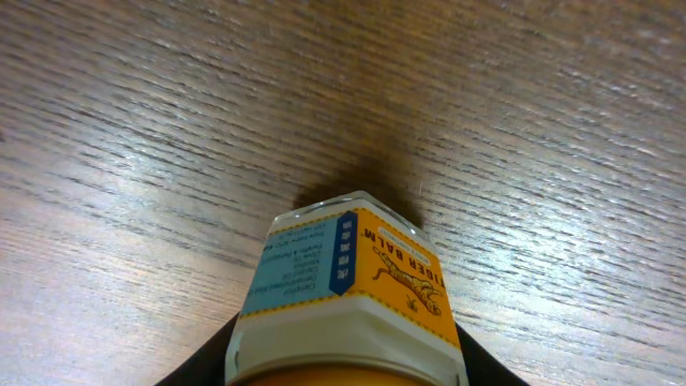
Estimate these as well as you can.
point [533, 368] range from camera (centimeters): 11.6
Euclidean distance point [500, 282] to point [26, 174] (centimeters): 12.8
straight-line distance point [206, 53] to point [49, 264] (centimeters): 9.3
point [26, 174] depth value (centimeters): 8.8
camera-to-point [500, 282] distance (centimeters): 9.5
more distant of point [270, 239] / point [49, 264]: point [49, 264]
